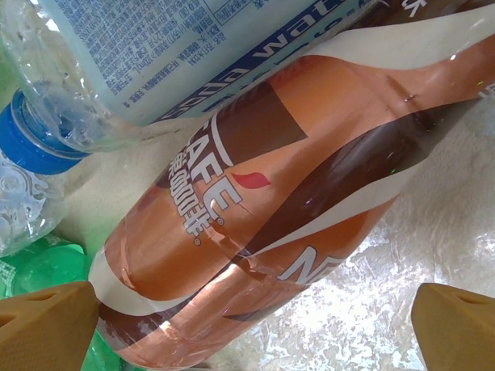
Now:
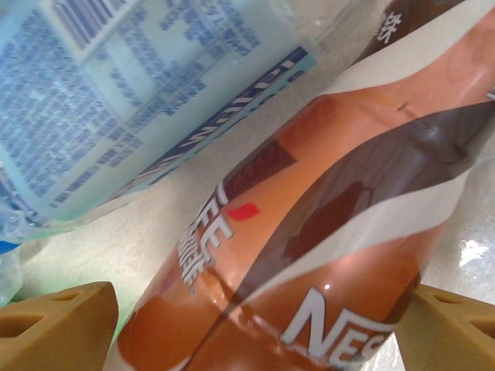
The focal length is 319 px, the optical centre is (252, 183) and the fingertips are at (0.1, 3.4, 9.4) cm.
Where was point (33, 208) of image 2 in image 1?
[106, 109]
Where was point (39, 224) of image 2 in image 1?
[110, 125]
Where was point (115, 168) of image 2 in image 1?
[193, 66]
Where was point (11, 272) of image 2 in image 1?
[59, 198]
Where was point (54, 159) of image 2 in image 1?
[135, 53]
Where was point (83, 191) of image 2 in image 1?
[157, 91]
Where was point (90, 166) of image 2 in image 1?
[171, 62]
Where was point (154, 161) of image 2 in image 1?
[225, 68]
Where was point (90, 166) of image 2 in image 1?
[170, 61]
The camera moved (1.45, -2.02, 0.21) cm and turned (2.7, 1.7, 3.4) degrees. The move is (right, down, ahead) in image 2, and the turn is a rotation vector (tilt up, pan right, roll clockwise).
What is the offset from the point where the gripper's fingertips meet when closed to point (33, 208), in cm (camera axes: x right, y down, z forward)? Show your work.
In image 1: (106, 109)
Lens distortion: small
Corrected for the turn = (106, 109) rotated by (-2.7, -1.7, -3.4) degrees = (92, 133)
Disparity in y = 133 - 208 = -75 px
Pixels from centre = 133 - 183 = -50 px
Depth = (focal length * move down - pixels from centre * move ahead) / disparity = (319 * (-2.02) - (-50) * 0.21) / (-75) = (-644.38 - (-10.5)) / (-75) = -633.88 / (-75) = 8.5 cm
Right of the camera = (x - centre x) * depth / focal length = (33 - 252) * 8.5 / 319 = -5.8 cm
Down from the camera = (y - centre y) * depth / focal length = (208 - 183) * 8.5 / 319 = 0.7 cm
Offset = (right, down, depth) - fingertips = (-5.8, 0.7, 8.5) - (0.1, 3.4, 9.4) = (-5.9, -2.7, -0.9) cm
If I closed now, would that point be between the fingertips? no
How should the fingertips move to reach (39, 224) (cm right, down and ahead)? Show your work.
In image 1: (110, 125)
Lens distortion: small
Corrected for the turn = (110, 125) rotated by (-2.7, -1.7, -3.4) degrees = (97, 149)
Disparity in y = 149 - 224 = -75 px
Pixels from centre = 149 - 183 = -34 px
Depth = (focal length * move down - pixels from centre * move ahead) / disparity = (319 * (-2.02) - (-34) * 0.21) / (-75) = (-644.38 - (-7.14)) / (-75) = -637.24 / (-75) = 8.5 cm
Right of the camera = (x - centre x) * depth / focal length = (39 - 252) * 8.5 / 319 = -5.7 cm
Down from the camera = (y - centre y) * depth / focal length = (224 - 183) * 8.5 / 319 = 1.1 cm
Offset = (right, down, depth) - fingertips = (-5.7, 1.1, 8.5) - (0.1, 3.4, 9.4) = (-5.8, -2.3, -0.9) cm
If I closed now, would that point be between the fingertips? no
